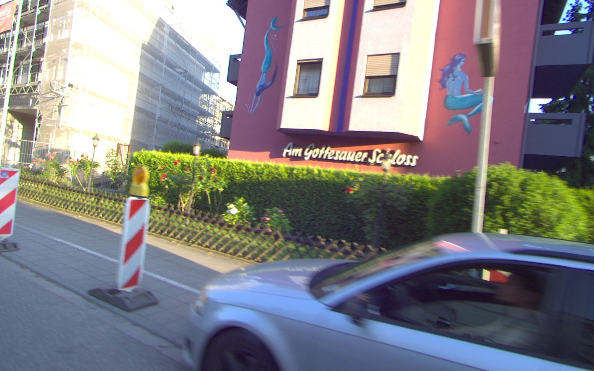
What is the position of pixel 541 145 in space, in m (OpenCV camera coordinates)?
(7.68, -1.21, 11.19)

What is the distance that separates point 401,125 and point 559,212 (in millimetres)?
6042

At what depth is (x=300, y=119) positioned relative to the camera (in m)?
12.5

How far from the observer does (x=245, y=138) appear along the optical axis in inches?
601

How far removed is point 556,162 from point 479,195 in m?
8.97

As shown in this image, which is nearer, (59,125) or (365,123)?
(365,123)

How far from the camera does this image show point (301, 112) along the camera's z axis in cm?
1256

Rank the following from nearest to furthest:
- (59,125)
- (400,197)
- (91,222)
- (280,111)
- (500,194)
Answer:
(500,194) < (400,197) < (91,222) < (280,111) < (59,125)

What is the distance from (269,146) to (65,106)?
12365 millimetres

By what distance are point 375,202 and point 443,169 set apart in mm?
5045

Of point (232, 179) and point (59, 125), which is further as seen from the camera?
point (59, 125)

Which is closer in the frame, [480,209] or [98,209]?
[480,209]

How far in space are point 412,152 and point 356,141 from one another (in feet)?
6.71

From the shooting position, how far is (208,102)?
30.5 meters

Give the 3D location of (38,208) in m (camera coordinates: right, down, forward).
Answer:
(-7.83, 0.67, 10.14)

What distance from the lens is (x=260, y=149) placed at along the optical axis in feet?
48.7

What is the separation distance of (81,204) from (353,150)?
9565mm

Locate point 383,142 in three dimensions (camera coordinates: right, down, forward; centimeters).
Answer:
(307, -149, 1244)

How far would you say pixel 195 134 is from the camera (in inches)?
1133

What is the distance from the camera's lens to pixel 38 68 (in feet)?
66.5

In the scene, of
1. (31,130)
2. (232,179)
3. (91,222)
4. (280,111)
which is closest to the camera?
(91,222)

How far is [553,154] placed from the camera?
1100cm

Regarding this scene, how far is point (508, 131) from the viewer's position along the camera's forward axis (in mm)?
10737
